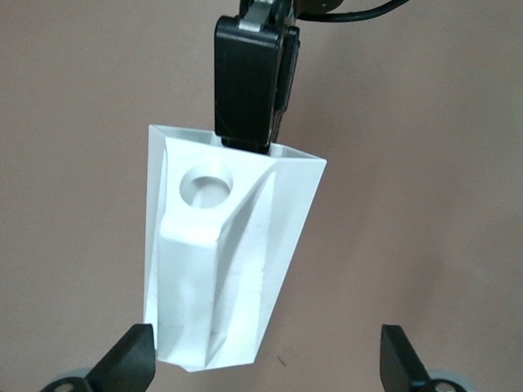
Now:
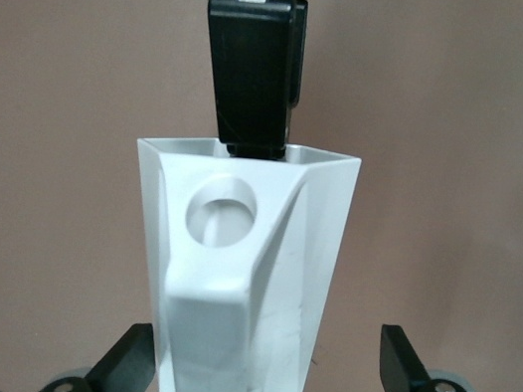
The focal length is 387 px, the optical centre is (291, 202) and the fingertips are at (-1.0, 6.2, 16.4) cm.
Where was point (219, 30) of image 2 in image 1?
[221, 48]
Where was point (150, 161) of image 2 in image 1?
[158, 143]
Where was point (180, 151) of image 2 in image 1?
[183, 138]
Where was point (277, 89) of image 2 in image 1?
[264, 97]
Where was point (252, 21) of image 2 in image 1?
[247, 44]
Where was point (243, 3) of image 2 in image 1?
[241, 30]
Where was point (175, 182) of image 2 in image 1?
[175, 159]
